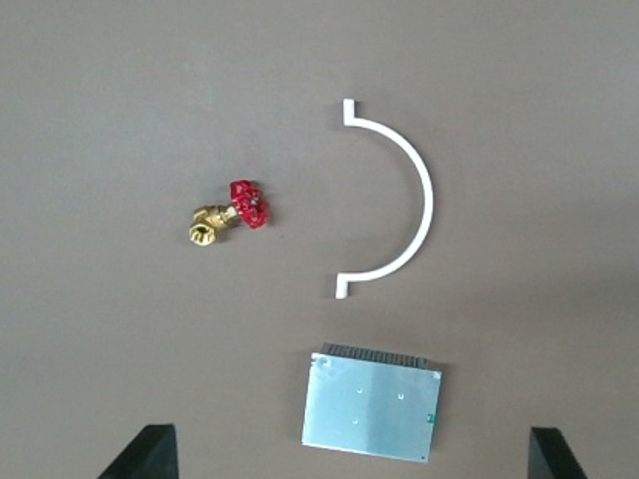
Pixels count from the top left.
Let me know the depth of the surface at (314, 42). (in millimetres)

597 millimetres

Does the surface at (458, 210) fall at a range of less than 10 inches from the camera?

no

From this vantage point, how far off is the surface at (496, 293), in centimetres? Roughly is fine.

60 centimetres

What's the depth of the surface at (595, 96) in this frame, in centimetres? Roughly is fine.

56 centimetres

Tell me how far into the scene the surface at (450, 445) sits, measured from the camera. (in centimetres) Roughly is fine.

63 centimetres

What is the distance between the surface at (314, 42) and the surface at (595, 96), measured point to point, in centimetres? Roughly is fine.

28 centimetres

